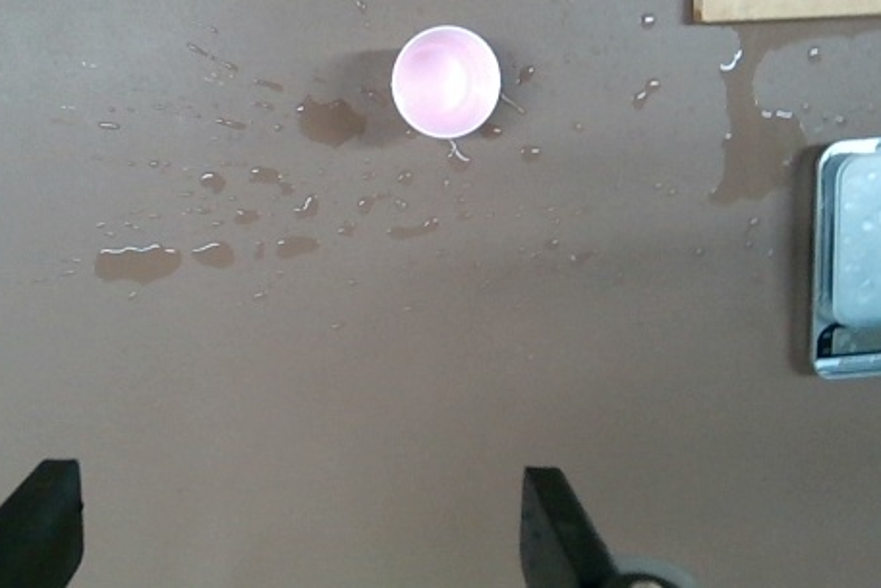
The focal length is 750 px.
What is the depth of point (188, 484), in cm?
66.9
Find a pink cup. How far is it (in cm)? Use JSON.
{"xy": [445, 76], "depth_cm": 58.1}
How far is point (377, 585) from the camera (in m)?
0.69
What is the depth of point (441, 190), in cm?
62.5
